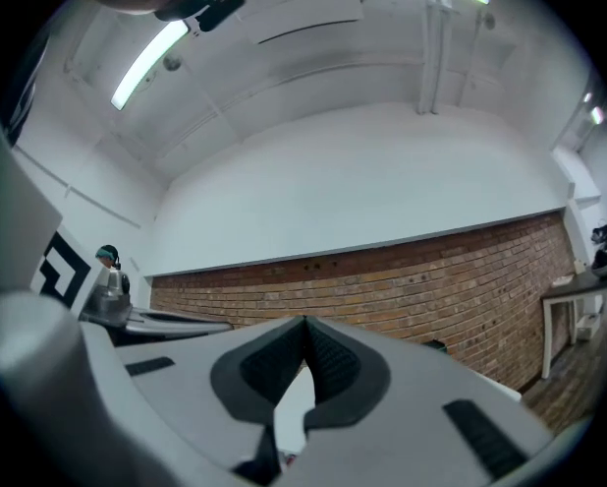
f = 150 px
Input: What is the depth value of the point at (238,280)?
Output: About 112.7 cm
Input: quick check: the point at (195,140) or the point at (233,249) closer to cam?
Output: The point at (233,249)
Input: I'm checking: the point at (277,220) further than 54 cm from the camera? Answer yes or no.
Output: Yes
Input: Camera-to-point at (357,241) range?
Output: About 81.2 cm
